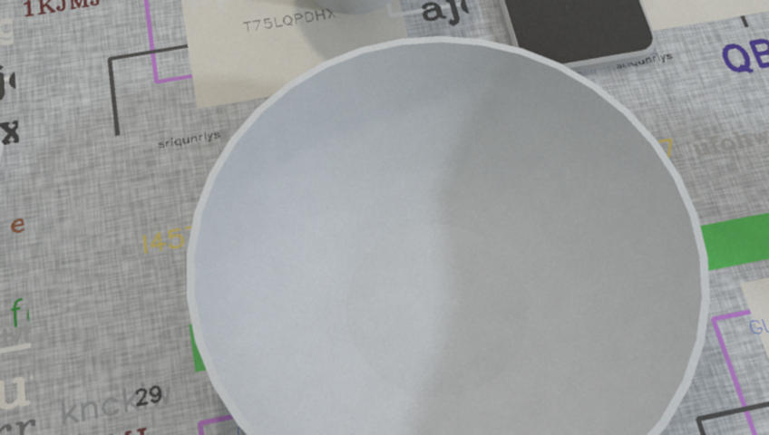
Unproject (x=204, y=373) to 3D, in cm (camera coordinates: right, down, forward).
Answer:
(-7.7, 6.7, 38.9)

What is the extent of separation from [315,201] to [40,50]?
0.551ft

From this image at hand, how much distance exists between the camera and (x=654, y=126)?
44.0 cm

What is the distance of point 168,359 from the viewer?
39.2cm

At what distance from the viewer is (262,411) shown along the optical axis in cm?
33.7

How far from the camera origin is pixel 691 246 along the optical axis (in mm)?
345

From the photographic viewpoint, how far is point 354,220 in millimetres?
410

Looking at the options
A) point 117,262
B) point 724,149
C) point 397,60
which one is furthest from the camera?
point 724,149

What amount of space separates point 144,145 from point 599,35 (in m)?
0.228

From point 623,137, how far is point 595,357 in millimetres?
91

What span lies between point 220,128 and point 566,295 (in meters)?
0.180

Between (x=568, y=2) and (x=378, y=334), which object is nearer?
(x=378, y=334)

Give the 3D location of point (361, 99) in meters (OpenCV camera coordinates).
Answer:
(-0.010, -0.051, 0.391)

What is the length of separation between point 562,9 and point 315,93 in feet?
0.497

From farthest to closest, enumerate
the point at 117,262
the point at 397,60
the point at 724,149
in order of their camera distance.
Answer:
the point at 724,149 > the point at 117,262 > the point at 397,60

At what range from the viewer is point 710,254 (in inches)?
16.30

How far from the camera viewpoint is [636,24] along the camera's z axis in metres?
0.452

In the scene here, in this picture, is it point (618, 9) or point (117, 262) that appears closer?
point (117, 262)

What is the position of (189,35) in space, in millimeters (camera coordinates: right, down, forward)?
(-98, -91, 456)

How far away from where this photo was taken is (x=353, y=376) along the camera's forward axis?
38.4 cm

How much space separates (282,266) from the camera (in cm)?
38.9

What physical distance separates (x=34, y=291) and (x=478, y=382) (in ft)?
0.654

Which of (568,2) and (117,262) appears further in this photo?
(568,2)
